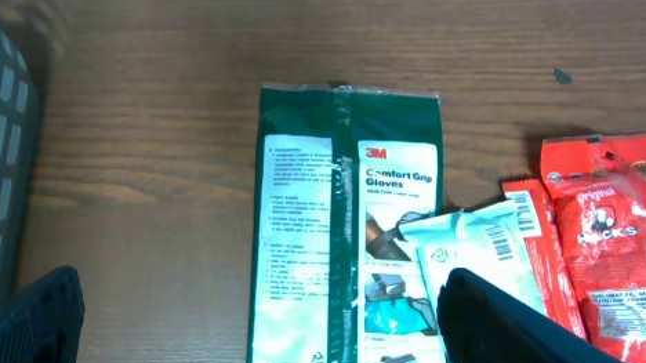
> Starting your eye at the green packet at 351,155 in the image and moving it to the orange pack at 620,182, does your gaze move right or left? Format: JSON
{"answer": "right"}
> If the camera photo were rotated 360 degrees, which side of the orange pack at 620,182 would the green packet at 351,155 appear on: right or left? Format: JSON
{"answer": "left"}
